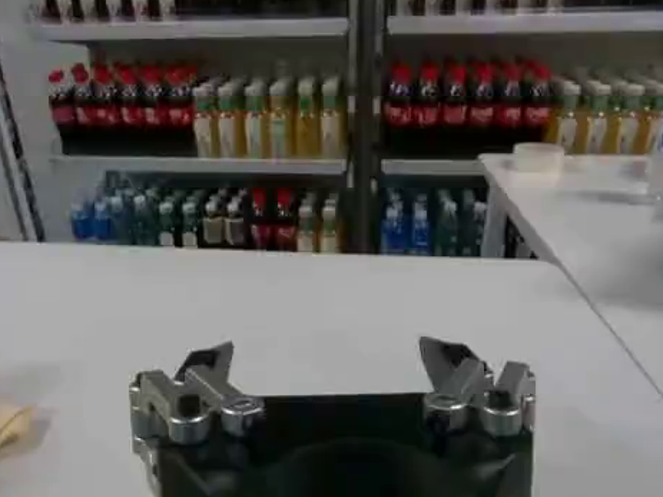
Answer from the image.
Prompt: Distance of pixel [554, 471] from the lens? Roughly is fine.
Response: Measured from the camera, pixel [554, 471] is 314 mm away.

Prompt: What's the camera depth reading for pixel [610, 139]? Roughly is fine.
Response: Pixel [610, 139] is at a depth of 1255 mm.

Prompt: depth of pixel [255, 115]
Roughly is fine.
Response: Relative to the camera, pixel [255, 115] sits at a depth of 1320 mm.

Prompt: Quick check: how far is pixel [383, 13] from pixel [499, 225]? Roughly is fine.
Response: A string stretched from pixel [383, 13] to pixel [499, 225] would measure 566 mm.

Prompt: Between pixel [181, 351] and pixel [499, 225], which is at greater depth?
Response: Looking at pixel [181, 351] and pixel [499, 225], the one further back is pixel [499, 225].

Prompt: Is pixel [224, 122] nearer to the camera than pixel [383, 13], or the other way round?
Response: In this photo, of pixel [383, 13] and pixel [224, 122], the one closer to the camera is pixel [383, 13].

Prompt: How far apart, point to point, are pixel [255, 115] and pixel [610, 139]? Roughly is fine.
Response: The direct distance between pixel [255, 115] and pixel [610, 139] works out to 948 mm.

